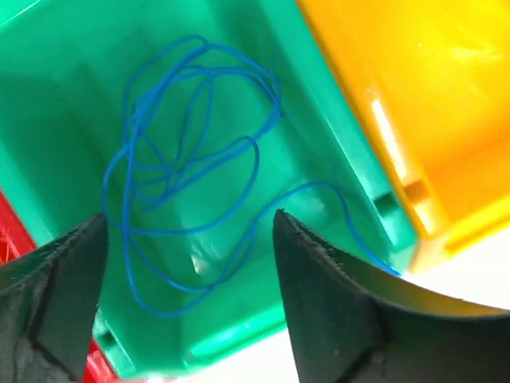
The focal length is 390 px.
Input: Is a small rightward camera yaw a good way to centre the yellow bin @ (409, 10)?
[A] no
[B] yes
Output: [B] yes
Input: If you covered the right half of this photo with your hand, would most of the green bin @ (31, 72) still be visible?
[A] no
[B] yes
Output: [B] yes
